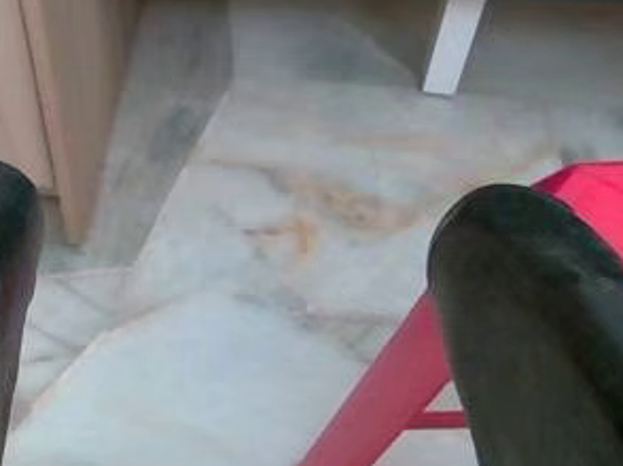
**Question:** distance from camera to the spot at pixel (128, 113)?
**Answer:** 967 mm

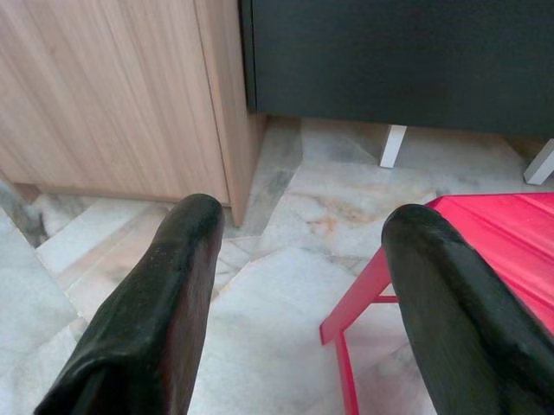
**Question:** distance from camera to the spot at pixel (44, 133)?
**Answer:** 707 mm

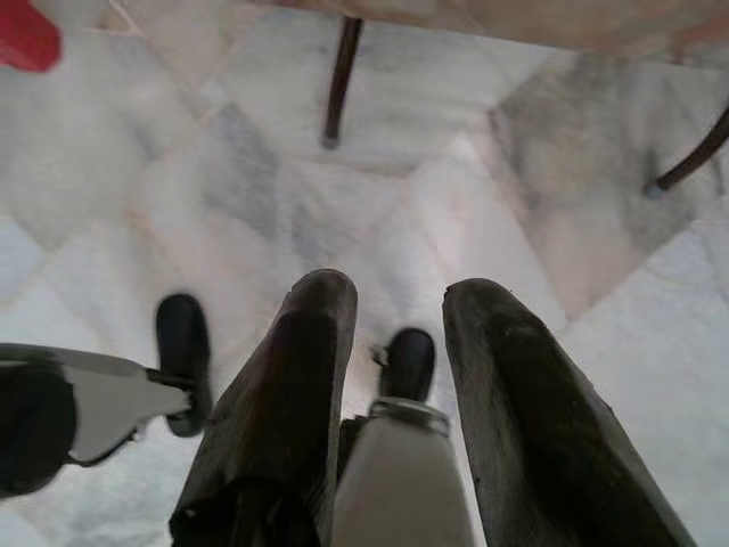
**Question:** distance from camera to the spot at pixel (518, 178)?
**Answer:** 654 mm

